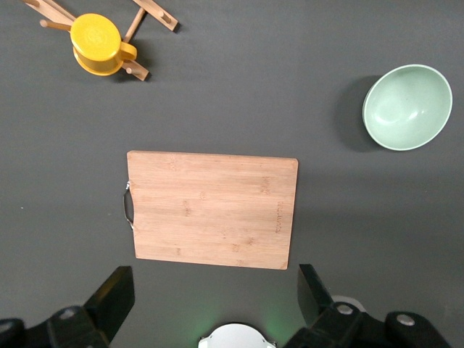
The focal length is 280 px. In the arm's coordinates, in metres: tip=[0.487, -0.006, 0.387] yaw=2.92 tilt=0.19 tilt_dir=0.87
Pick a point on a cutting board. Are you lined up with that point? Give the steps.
Cutting board: pixel (210, 209)
Where the gripper would land: (246, 158)
Error right in the picture ≈ -0.073 m
Error up in the picture ≈ -0.106 m
Picture right, in the arm's axes = (cos(yaw), sin(yaw)) = (cos(2.92), sin(2.92)) = (-0.976, 0.220)
Picture up, in the arm's axes = (-sin(yaw), cos(yaw)) = (-0.220, -0.976)
Move = error right × picture right + error up × picture up = -0.073 × (-0.976, 0.220) + (-0.106) × (-0.220, -0.976) = (0.095, 0.087) m
Goal = tip + move = (0.487, -0.006) + (0.095, 0.087) = (0.582, 0.081) m
Distance to move = √(0.095² + 0.087²) = 0.129 m
Lined up (within 0.02 m)? 0.129 ≥ 0.02, so no
